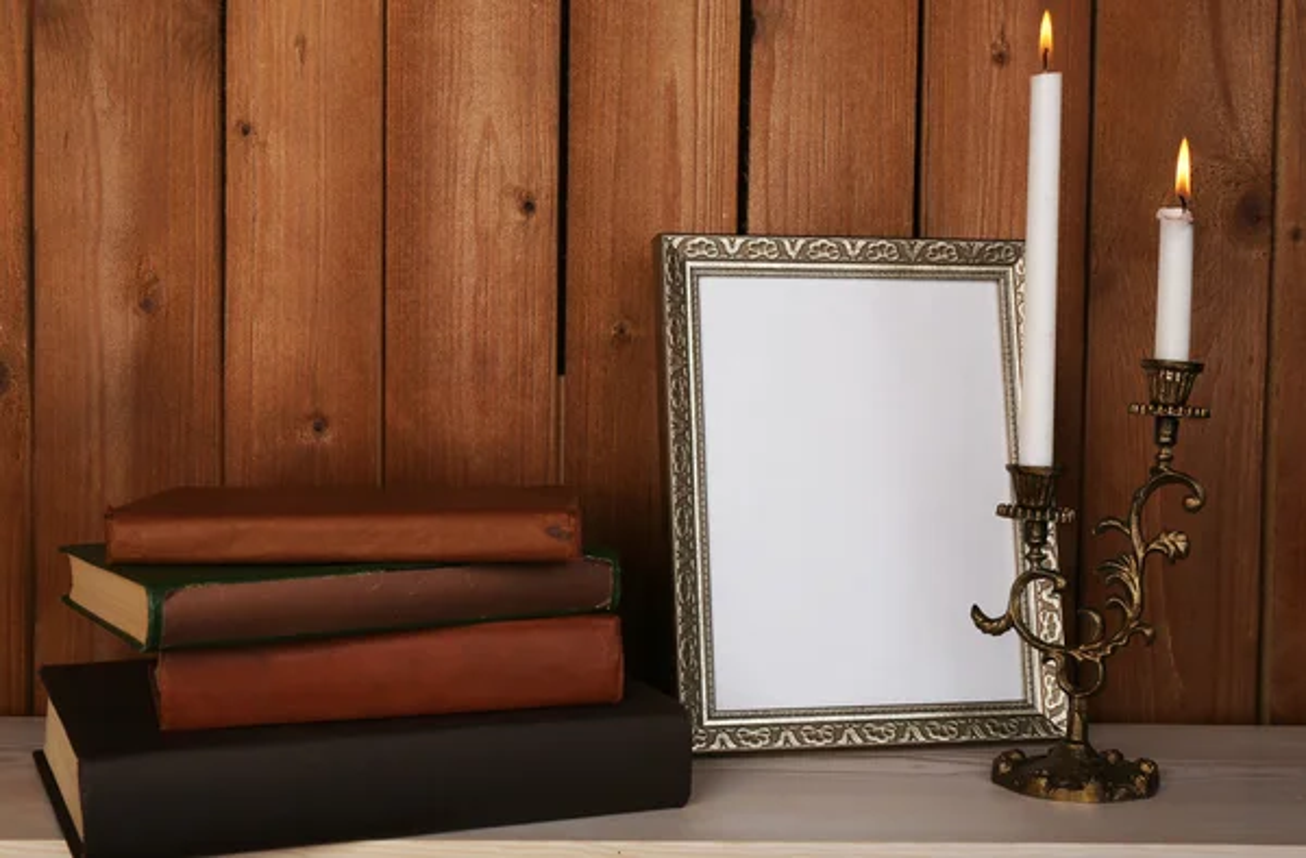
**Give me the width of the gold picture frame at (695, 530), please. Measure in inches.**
7.3 inches.

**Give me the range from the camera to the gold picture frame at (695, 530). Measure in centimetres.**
125.5 centimetres.

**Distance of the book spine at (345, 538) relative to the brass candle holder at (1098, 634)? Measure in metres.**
0.386 metres.

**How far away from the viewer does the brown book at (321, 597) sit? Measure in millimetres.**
1122 millimetres.

